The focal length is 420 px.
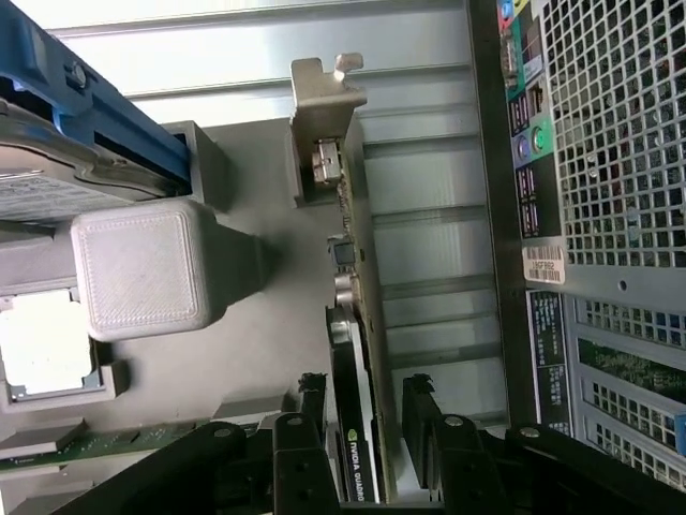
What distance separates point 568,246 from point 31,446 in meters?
0.27

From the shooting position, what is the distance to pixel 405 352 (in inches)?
9.40

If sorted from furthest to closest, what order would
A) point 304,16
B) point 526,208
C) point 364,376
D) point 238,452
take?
point 304,16 > point 526,208 > point 364,376 > point 238,452

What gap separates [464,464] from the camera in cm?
8.5

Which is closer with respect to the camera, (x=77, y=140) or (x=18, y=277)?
(x=77, y=140)

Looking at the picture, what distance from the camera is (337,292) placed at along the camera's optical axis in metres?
0.17

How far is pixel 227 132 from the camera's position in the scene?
9.09 inches

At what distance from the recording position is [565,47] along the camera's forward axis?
6.57 inches

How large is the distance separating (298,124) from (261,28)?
145 mm

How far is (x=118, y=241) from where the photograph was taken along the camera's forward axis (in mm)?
88

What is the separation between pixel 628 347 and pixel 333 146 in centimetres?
14.9

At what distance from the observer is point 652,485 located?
0.257 ft

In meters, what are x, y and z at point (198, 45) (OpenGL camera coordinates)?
(-0.079, 0.120, -0.232)

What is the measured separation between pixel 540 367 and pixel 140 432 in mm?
214

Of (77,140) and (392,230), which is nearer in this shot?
(77,140)

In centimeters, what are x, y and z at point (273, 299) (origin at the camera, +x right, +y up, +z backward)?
(-3.7, -2.0, -23.1)

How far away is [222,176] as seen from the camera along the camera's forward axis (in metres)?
0.22

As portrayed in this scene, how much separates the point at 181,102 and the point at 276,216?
0.272ft

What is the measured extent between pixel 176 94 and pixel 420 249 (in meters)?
0.16

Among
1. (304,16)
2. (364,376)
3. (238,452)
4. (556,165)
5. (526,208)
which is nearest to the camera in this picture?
(238,452)

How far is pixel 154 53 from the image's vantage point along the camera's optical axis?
0.23 metres

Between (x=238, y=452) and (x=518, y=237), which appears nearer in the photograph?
(x=238, y=452)

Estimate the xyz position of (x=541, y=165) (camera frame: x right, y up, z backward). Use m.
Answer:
(0.092, 0.045, -0.194)
